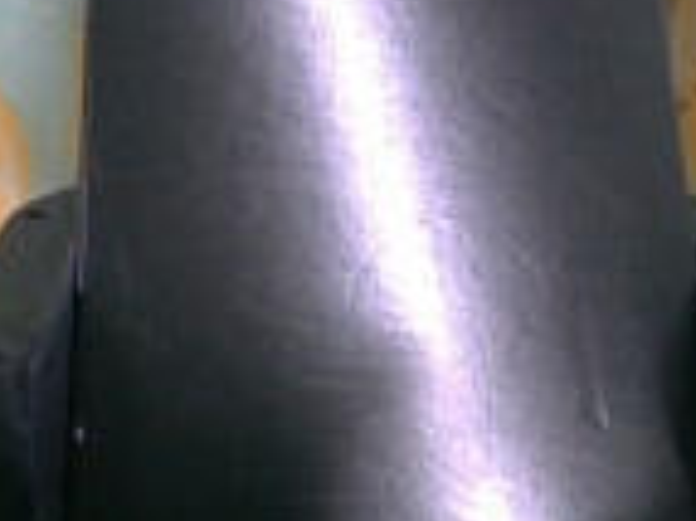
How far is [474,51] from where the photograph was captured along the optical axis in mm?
91

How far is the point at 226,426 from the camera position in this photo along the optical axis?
82 millimetres

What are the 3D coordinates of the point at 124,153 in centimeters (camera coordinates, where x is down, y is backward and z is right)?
(-0.9, -8.6, -1.9)

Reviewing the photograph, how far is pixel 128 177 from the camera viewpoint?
0.086 meters

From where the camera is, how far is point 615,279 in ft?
0.287

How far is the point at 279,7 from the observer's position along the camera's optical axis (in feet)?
0.295

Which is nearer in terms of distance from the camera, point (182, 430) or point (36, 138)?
point (182, 430)

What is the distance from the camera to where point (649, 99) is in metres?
0.091

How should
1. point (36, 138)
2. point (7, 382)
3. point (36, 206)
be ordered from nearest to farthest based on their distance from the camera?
point (7, 382)
point (36, 206)
point (36, 138)

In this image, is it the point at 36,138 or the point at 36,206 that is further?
the point at 36,138

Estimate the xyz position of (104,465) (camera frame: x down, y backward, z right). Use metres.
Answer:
(0.016, -0.081, -0.019)

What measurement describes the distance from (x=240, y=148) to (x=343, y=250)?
0.039 feet

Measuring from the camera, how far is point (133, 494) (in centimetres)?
8.0

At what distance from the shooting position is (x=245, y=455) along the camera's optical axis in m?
0.082

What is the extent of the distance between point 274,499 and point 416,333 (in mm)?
17

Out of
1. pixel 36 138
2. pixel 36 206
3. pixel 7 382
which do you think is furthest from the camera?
pixel 36 138

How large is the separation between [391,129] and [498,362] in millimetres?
21

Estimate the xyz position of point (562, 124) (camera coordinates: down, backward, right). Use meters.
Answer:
(-0.012, -0.090, 0.018)

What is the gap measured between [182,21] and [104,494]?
39 millimetres

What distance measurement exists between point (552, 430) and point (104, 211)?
0.039 meters

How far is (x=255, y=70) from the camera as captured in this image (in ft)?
0.290
